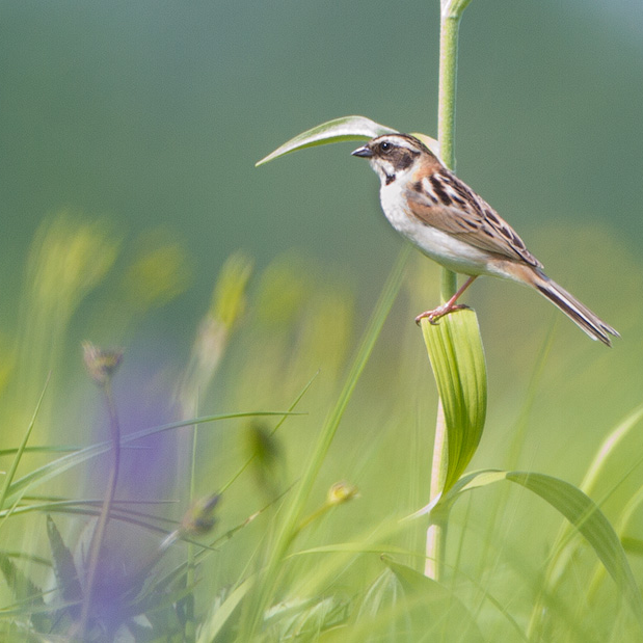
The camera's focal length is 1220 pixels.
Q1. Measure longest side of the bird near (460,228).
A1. Probably 155 millimetres.

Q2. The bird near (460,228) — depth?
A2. Its depth is about 586 millimetres.

